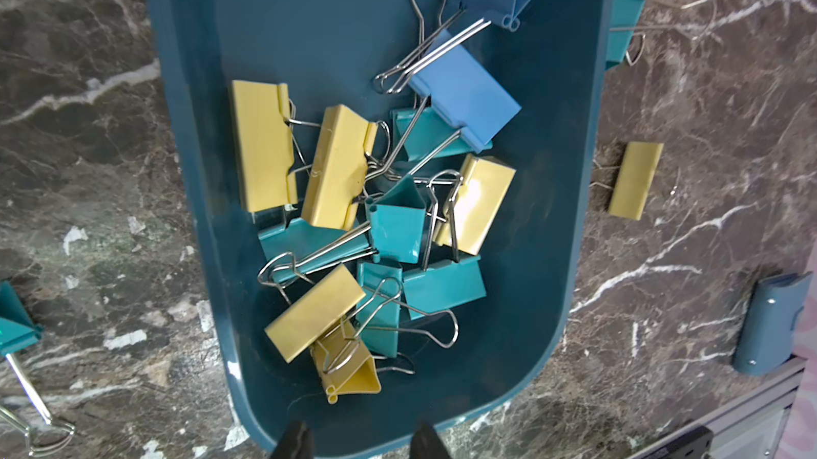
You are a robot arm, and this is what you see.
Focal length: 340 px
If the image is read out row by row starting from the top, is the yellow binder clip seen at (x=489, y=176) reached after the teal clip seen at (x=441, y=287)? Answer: no
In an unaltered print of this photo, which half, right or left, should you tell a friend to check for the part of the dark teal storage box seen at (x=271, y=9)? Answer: left
